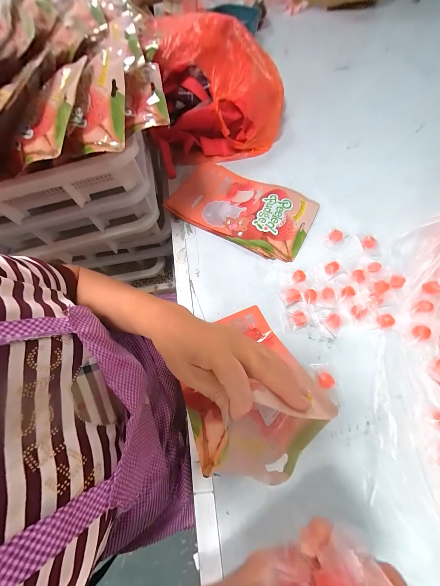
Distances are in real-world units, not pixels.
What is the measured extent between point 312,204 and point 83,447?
1.620 ft

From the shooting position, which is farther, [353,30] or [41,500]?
[353,30]

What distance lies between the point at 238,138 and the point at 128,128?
0.283 meters

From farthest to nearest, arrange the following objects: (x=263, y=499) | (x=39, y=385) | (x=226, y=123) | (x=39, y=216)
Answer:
(x=226, y=123), (x=39, y=216), (x=263, y=499), (x=39, y=385)

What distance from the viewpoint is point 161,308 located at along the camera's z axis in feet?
0.829

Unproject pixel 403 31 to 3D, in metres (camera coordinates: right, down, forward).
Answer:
(0.425, -0.605, 0.493)

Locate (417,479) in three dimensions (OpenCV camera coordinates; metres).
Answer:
(0.234, 0.221, 0.252)

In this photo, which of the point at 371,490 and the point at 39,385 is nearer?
the point at 39,385

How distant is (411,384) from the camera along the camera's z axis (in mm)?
291

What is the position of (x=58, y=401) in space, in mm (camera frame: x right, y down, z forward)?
(-138, 93, 183)

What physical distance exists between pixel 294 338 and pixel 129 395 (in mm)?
239

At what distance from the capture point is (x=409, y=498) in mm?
248

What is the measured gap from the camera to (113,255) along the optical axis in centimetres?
52.0

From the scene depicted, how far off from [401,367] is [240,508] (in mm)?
279

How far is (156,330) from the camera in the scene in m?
0.222

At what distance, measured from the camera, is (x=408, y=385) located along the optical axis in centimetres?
29.0

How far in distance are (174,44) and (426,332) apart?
0.669 m

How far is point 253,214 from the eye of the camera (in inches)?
16.41

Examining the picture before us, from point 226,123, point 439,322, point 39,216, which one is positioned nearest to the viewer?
point 439,322

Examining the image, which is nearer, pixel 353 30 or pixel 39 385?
pixel 39 385

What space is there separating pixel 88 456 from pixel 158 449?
0.105 meters

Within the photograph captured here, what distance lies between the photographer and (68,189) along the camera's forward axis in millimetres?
311

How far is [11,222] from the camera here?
13.40 inches
